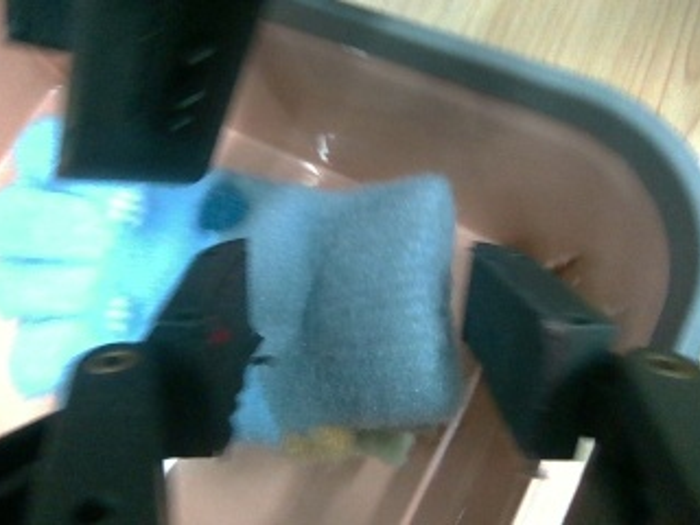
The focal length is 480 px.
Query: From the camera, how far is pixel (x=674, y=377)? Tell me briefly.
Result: 6.6 cm.
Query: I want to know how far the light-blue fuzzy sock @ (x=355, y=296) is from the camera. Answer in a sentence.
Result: It's roughly 11.0 cm from the lens.
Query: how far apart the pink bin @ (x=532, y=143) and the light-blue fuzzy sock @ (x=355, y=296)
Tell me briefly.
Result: Roughly 5.8 cm.
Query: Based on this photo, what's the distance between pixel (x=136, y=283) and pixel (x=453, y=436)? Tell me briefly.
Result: About 11.4 cm, straight-line.
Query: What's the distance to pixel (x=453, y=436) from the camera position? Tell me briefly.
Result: Roughly 16.4 cm.
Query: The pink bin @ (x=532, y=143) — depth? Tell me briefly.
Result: Estimated at 11.9 cm.
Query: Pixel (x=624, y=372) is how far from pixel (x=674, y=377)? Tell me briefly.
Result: Looks like 0.6 cm.
